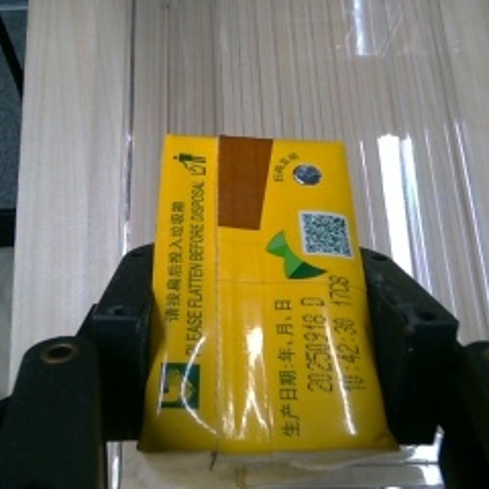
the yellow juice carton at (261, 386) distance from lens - 6.4 centimetres
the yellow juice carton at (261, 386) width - 3.4 centimetres
